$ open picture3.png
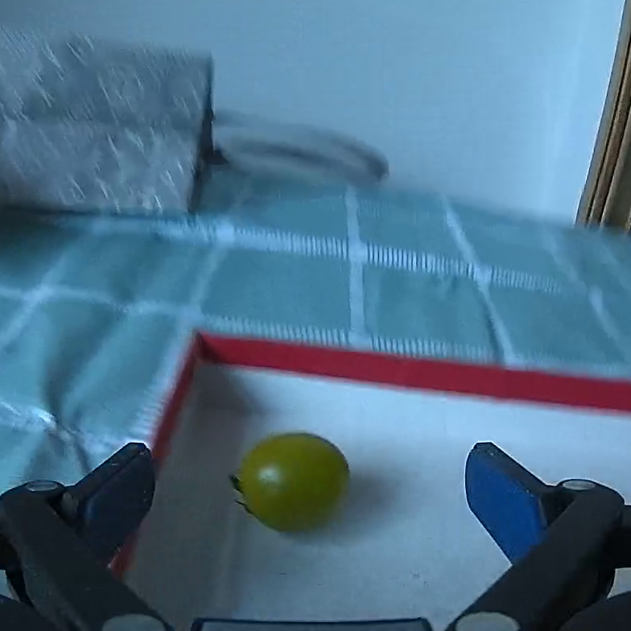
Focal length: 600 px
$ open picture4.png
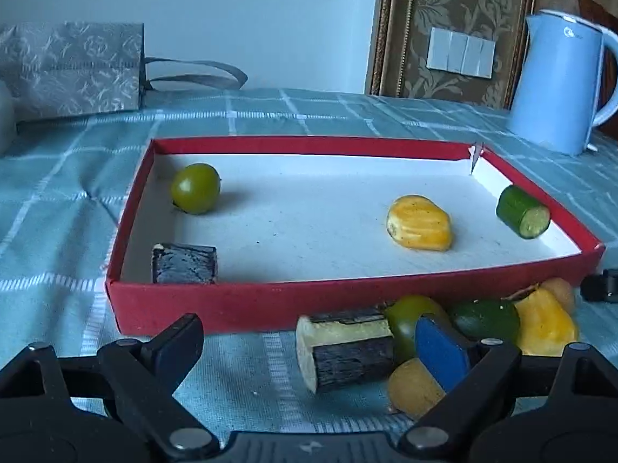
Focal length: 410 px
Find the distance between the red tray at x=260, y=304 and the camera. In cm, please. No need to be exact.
18
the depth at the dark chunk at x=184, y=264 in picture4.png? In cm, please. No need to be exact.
18
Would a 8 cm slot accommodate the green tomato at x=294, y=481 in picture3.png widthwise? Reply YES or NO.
YES
